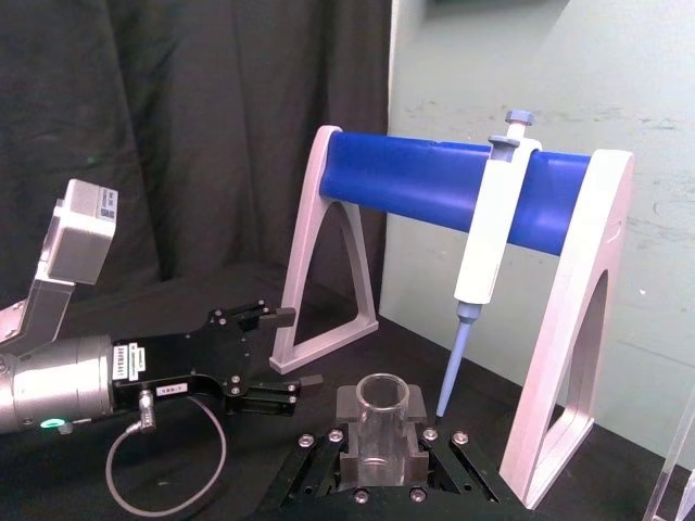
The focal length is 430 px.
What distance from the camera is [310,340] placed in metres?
0.556

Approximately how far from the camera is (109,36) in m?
0.586

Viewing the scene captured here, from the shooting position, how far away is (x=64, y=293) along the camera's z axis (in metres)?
0.232

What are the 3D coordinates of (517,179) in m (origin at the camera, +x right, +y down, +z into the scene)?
(0.117, -0.056, 0.291)

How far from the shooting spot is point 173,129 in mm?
691

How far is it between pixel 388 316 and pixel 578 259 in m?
0.826

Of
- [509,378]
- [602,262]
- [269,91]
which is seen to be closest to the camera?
[602,262]

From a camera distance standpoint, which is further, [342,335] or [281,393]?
[342,335]

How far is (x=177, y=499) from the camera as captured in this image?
0.345m

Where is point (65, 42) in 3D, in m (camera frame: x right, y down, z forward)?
(-0.369, -0.287, 0.556)

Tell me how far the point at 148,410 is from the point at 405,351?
1.136 feet

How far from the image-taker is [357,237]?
1.744 ft

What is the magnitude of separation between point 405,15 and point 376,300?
24.76 inches

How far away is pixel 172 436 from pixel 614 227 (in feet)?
1.364

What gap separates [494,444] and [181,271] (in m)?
0.605

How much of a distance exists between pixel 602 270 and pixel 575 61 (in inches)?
18.97

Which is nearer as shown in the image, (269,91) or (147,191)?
(147,191)

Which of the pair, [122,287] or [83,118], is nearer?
[83,118]

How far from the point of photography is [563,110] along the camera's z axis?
2.153ft

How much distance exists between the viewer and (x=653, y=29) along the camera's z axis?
1.819 ft

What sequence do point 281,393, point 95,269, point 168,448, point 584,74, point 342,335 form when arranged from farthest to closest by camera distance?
point 584,74
point 342,335
point 168,448
point 281,393
point 95,269

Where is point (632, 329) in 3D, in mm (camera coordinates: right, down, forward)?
(450, 107, 668)

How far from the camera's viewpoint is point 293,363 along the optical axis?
1.688ft
